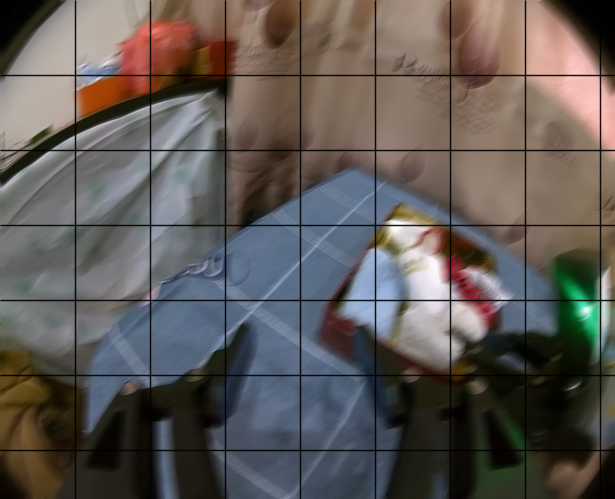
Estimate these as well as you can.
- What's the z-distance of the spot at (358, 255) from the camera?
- 299 mm
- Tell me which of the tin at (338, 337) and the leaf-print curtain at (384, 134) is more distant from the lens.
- the leaf-print curtain
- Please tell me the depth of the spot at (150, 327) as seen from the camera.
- 186 mm
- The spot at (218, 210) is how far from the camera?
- 706 mm
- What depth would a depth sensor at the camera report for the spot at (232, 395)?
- 73 mm
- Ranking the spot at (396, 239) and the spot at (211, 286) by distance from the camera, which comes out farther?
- the spot at (396, 239)
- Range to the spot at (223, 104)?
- 534 mm
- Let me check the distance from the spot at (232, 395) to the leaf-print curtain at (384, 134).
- 515 mm
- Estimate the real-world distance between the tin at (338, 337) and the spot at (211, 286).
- 137 mm
